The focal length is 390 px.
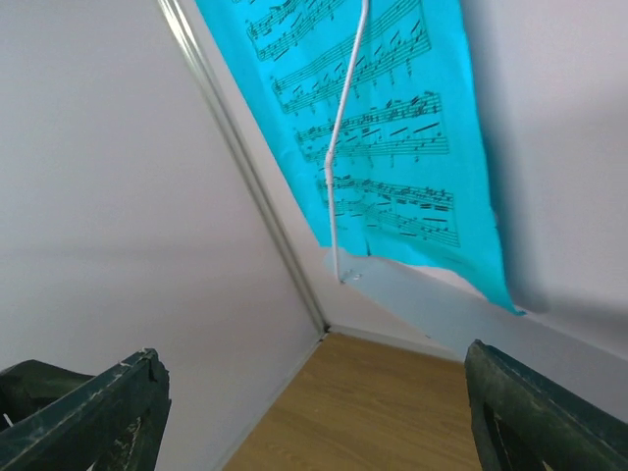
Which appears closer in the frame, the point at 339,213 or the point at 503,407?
the point at 503,407

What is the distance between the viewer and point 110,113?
60.9 cm

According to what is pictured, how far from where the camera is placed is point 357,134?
9.02 inches

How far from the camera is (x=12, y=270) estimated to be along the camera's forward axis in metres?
0.52

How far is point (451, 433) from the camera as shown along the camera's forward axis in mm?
612

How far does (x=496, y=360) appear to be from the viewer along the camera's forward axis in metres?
0.08

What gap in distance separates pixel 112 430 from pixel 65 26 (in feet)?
2.25

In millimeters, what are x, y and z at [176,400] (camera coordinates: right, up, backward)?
(-255, -299, -696)

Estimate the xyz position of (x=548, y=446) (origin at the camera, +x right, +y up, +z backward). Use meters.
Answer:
(0.038, -0.035, -0.063)

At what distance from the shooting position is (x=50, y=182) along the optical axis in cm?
54.9

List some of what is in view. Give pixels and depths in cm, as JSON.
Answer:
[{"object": "pinned sheet", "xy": [392, 118], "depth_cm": 18.9}]

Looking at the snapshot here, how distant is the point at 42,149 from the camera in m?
0.54

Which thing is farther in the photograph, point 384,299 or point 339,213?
point 339,213

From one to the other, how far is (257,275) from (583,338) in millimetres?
729

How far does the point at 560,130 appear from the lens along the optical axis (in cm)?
12.0

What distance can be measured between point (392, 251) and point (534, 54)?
5.79 inches

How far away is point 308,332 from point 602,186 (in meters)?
0.88

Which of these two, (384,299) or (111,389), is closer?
(111,389)
